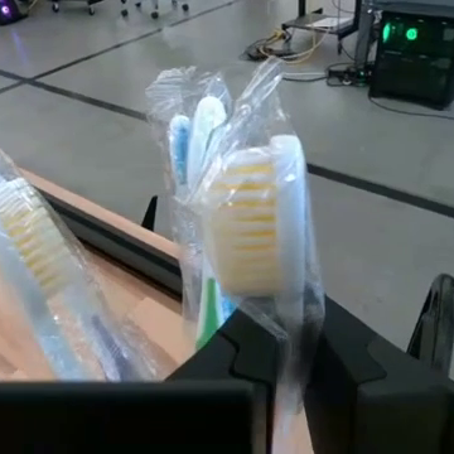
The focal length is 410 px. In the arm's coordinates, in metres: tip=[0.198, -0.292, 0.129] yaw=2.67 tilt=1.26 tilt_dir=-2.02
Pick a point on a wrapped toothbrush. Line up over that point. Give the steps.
Wrapped toothbrush: at (259, 216)
Spot straight below the gripper: (285, 297)
Error right in the picture ≈ -0.006 m
Error up in the picture ≈ -0.008 m, ignoring height (the point only appears above the landing spot because of the viewpoint)
Picture right, in the arm's axes = (cos(yaw), sin(yaw)) = (cos(2.67), sin(2.67)) = (-0.891, 0.454)
Picture up, in the arm's axes = (-sin(yaw), cos(yaw)) = (-0.454, -0.891)
Move = error right × picture right + error up × picture up = -0.006 × (-0.891, 0.454) + (-0.008) × (-0.454, -0.891) = (0.009, 0.004) m
New position = tip + move = (0.198, -0.292) + (0.009, 0.004) = (0.207, -0.288) m
Distance to move = √(0.009² + 0.004²) = 0.010 m
Lined up to begin with (within 0.02 m)? 0.010 < 0.02, so yes
